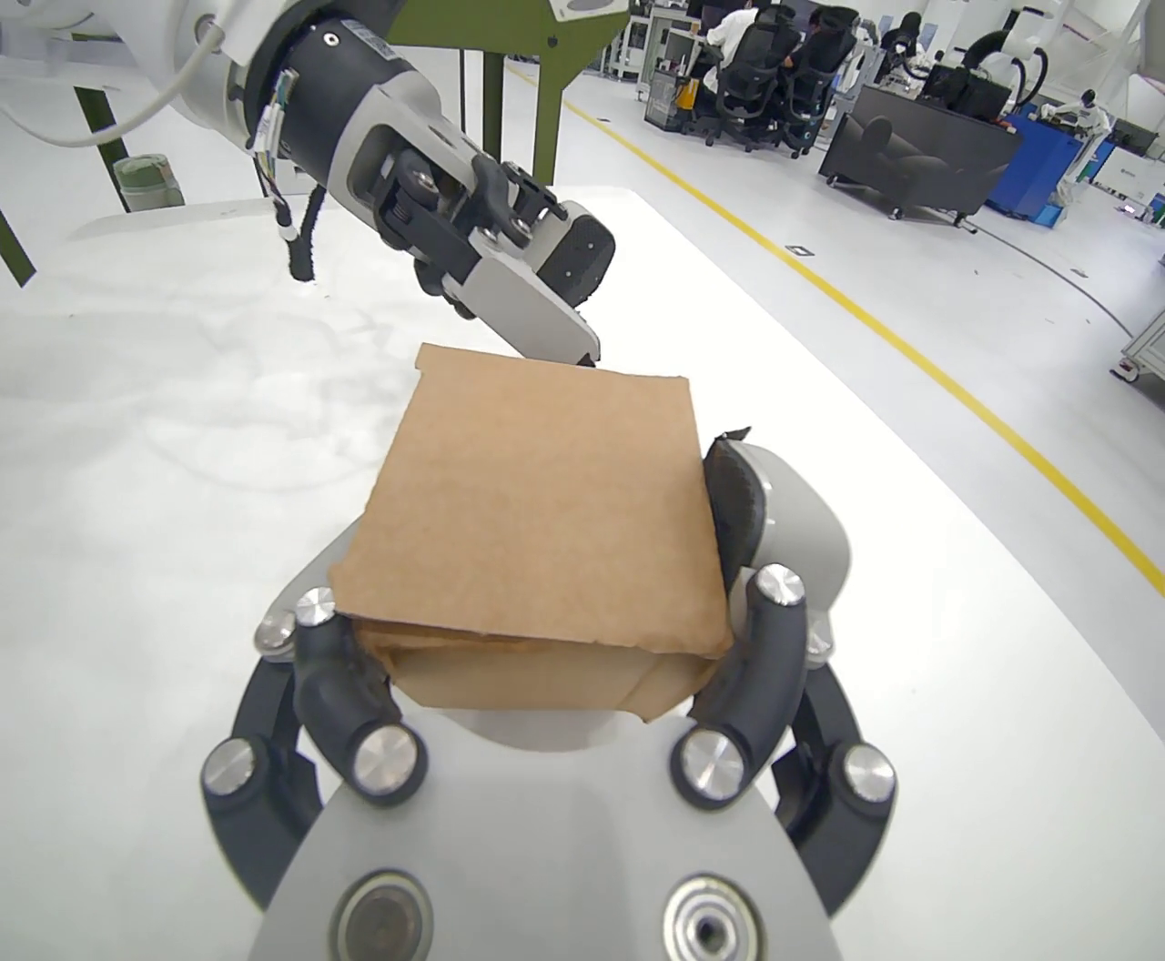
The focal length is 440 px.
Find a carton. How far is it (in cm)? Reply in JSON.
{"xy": [531, 555], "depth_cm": 8.9}
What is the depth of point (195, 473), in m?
0.216
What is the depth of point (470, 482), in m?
0.099
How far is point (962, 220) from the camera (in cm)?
298.5
